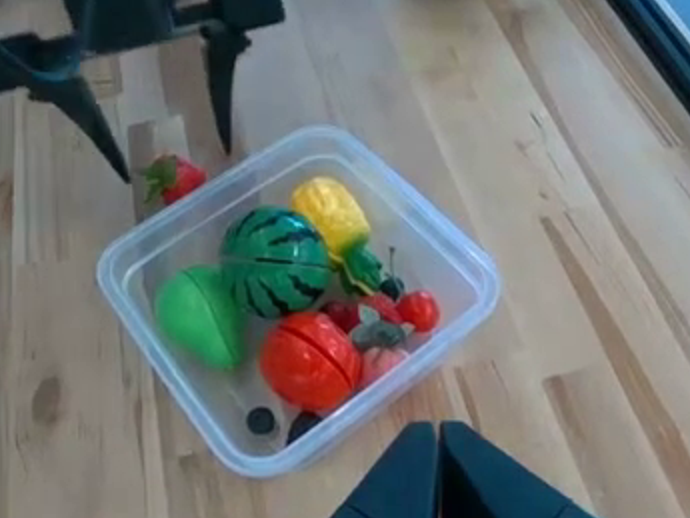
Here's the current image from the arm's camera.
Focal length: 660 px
- wondering how long the green pear-like fruit at <197, 313> is
(in centimetres)
= 6.3
- Quick one: is the striped green melon at <277, 269> under 8 centimeters wide?
= Yes
- open gripper how much for the red tomato at <313, 365>? (in centimetres)
= 5.3
